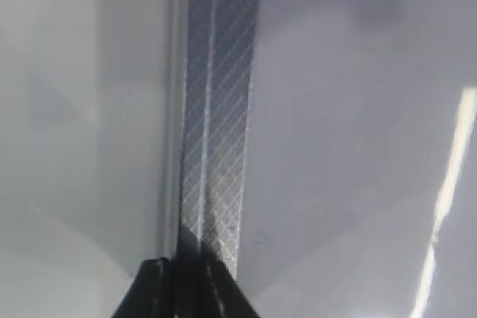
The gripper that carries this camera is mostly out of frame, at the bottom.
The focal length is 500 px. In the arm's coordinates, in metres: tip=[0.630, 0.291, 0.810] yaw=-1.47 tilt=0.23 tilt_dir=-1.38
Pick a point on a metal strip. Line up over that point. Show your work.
Metal strip: pixel (220, 92)
Spot straight below the gripper: (168, 271)
Gap right in the image ≈ 0.012 m
Gap up in the image ≈ 0.049 m
Image right, in the arm's axes = (cos(yaw), sin(yaw)) = (cos(-1.47), sin(-1.47)) = (0.101, -0.995)
Image up, in the arm's axes = (-sin(yaw), cos(yaw)) = (0.995, 0.101)
Move = gap right × image right + gap up × image up = 0.012 × (0.101, -0.995) + 0.049 × (0.995, 0.101) = (0.050, -0.007) m
Target = tip + move = (0.630, 0.291) + (0.050, -0.007) = (0.680, 0.284) m
Length of the move = √(0.050² + (-0.007)²) = 0.050 m
Lined up to begin with (within 0.02 m)? 0.050 ≥ 0.02, so no
